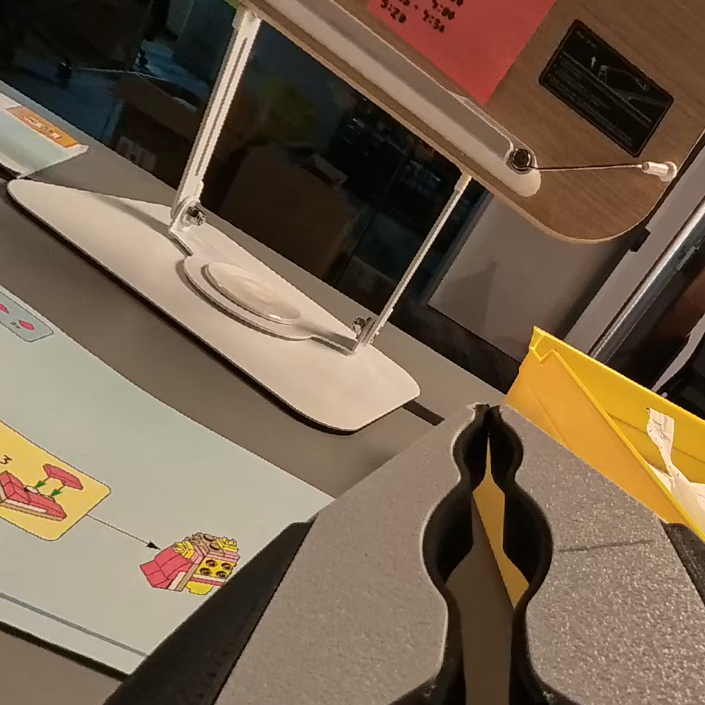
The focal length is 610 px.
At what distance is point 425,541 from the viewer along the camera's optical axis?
0.090 m

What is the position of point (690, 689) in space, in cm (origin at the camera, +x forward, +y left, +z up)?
(5.7, -3.8, -3.8)

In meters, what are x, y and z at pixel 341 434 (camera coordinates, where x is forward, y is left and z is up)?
(0.339, 0.002, -0.046)

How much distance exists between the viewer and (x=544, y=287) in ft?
13.453

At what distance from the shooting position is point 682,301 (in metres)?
2.618

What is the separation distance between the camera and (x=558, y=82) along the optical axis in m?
0.354

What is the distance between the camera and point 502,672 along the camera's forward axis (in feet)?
0.731

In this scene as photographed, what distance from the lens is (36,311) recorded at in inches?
11.74

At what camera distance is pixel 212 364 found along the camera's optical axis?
0.337 metres

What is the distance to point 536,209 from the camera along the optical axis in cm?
35.2

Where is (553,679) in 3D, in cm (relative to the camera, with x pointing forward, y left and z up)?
(6.3, -2.3, -3.8)

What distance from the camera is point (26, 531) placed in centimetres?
18.8
